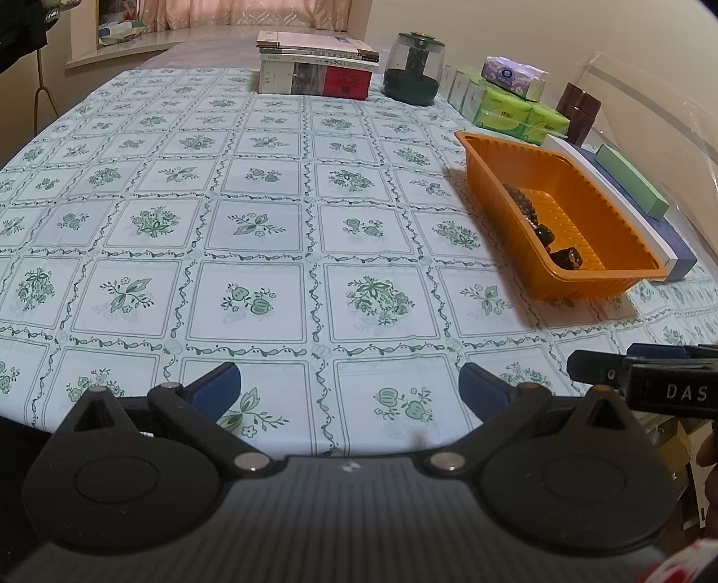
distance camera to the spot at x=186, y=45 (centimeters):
83
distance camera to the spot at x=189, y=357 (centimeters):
19
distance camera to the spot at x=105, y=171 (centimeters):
30
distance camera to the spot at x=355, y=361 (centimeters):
21
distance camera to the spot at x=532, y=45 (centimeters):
115
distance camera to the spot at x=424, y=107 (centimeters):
61
